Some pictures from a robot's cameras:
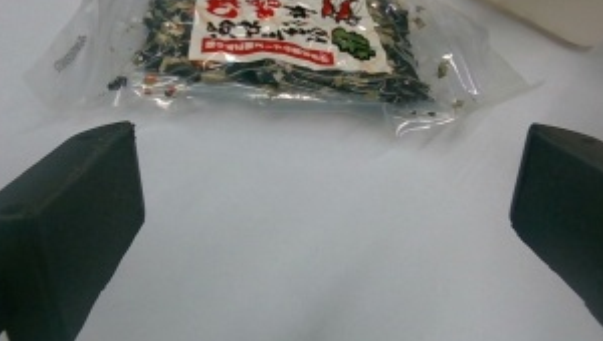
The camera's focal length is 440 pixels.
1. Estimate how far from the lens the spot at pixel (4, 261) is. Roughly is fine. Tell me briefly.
62 mm or so.
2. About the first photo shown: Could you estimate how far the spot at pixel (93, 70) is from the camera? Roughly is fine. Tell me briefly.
Estimated at 228 mm.
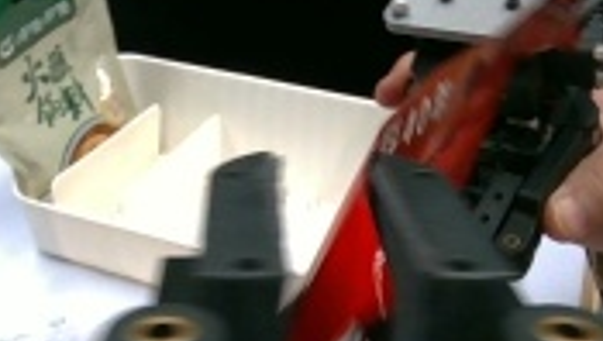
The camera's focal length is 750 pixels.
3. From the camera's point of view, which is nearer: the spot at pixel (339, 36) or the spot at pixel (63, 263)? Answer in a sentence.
The spot at pixel (63, 263) is closest.
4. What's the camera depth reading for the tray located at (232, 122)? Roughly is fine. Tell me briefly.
Approximately 540 mm.
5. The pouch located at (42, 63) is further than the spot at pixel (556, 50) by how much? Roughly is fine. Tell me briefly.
Close to 227 mm.
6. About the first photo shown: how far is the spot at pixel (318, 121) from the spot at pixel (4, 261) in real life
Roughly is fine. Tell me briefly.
~197 mm
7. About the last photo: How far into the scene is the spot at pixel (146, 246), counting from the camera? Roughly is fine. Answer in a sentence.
I'd say 441 mm.
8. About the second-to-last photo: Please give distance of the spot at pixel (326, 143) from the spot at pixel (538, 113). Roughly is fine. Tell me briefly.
Roughly 156 mm.
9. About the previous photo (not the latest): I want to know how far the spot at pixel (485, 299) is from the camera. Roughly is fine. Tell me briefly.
193 mm from the camera.
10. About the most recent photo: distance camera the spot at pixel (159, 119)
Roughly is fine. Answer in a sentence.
The depth is 554 mm.
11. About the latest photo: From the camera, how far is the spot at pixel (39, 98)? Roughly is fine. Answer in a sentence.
It's 476 mm away.
